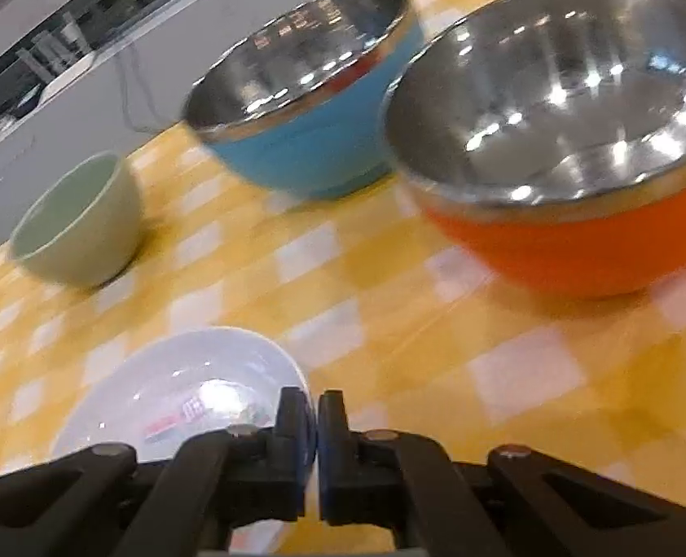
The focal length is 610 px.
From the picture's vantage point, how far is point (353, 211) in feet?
0.947

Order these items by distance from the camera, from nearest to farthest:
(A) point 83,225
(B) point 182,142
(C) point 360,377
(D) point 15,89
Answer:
(C) point 360,377 < (A) point 83,225 < (B) point 182,142 < (D) point 15,89

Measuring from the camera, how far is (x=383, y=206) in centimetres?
28.0

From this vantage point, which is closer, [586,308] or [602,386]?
[602,386]

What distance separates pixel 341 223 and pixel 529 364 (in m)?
0.126

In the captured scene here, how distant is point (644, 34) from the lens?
0.590 ft

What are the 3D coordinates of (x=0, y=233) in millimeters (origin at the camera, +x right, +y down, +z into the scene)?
(-1092, -139, 1731)

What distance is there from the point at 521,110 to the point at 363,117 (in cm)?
7.1

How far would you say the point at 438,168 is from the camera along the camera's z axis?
0.196 metres

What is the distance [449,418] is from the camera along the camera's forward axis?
189 mm

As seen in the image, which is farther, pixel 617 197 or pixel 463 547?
pixel 617 197

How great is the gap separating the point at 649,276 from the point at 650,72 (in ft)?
0.259

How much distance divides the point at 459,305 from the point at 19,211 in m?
1.826

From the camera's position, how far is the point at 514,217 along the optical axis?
14.0 cm

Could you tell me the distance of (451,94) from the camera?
20.7 cm

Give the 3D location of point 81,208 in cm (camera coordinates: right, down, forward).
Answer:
(-17.7, -4.7, 38.5)

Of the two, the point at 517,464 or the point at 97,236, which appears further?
the point at 97,236

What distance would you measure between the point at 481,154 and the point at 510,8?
0.188 ft

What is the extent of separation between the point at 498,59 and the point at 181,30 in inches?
58.21

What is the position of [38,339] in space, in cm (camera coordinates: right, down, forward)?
(-19.6, 4.1, 35.9)

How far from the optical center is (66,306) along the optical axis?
36.9 centimetres

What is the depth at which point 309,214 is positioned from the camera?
305mm

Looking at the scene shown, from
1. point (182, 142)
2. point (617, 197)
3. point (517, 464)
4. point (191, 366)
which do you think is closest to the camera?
point (517, 464)
